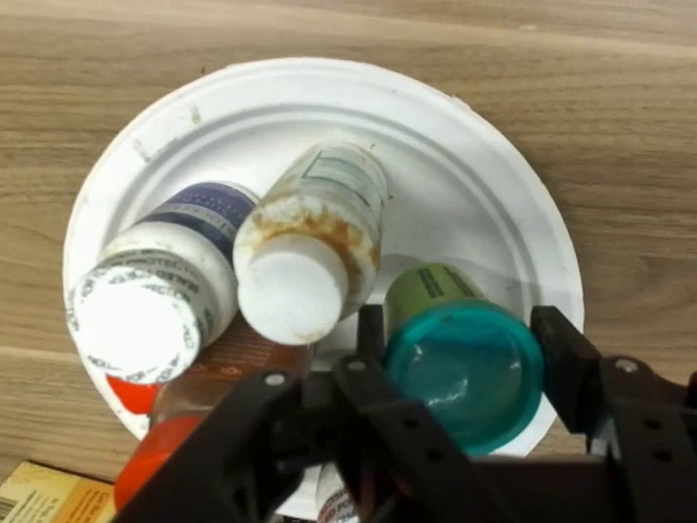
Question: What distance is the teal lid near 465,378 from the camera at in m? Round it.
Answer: 0.15 metres

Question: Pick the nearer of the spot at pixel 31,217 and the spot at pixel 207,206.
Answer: the spot at pixel 207,206

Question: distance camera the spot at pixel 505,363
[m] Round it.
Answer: 0.15 metres

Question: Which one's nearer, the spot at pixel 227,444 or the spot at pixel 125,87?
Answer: the spot at pixel 227,444

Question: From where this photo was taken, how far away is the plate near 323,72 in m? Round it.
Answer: 0.19 metres

